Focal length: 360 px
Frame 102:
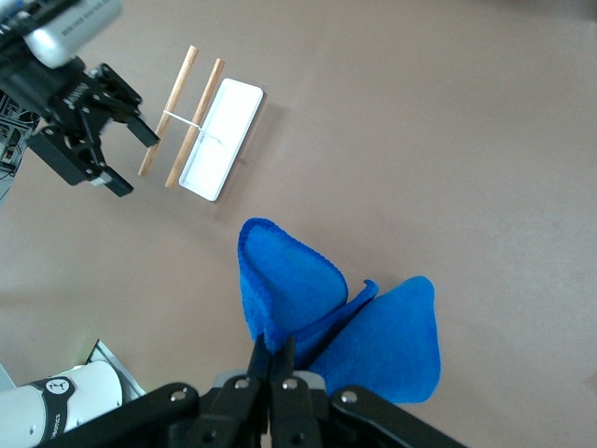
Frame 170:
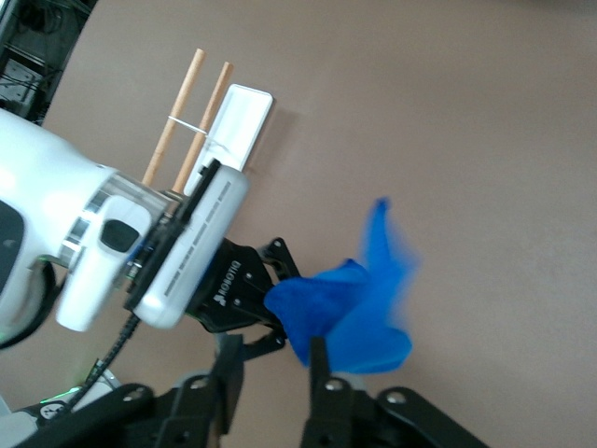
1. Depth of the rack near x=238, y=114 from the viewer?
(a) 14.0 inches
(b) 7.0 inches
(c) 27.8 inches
c
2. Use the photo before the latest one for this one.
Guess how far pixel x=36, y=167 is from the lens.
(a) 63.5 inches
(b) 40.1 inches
b
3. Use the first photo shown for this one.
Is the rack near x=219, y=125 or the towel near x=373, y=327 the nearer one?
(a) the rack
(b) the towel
b
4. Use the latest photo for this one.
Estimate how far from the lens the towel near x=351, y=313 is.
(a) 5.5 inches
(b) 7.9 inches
b
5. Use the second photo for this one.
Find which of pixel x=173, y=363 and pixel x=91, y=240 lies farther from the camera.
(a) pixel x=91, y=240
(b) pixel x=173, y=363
b
